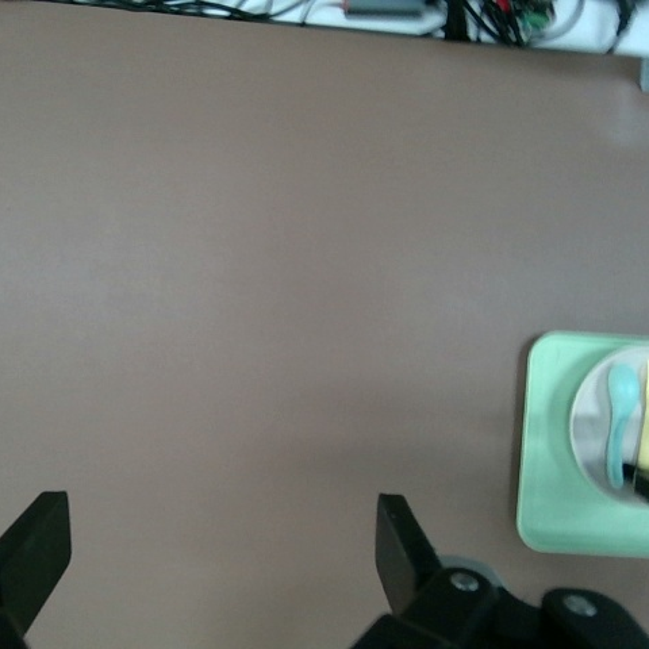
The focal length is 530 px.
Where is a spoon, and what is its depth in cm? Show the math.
Location: (625, 388)
Edges: (622, 486), (624, 365)
Span in the image = sqrt((624 - 622)**2 + (486 - 365)**2) = 121 px
Physical span ~ 14.6 cm
Distance = focal length * physical span / span in the image = 530 * 14.6 / 121 = 64.0 cm
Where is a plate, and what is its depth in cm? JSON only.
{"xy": [592, 409], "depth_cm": 63.6}
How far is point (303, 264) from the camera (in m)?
0.626
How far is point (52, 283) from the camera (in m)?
0.617
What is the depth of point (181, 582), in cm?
62.6
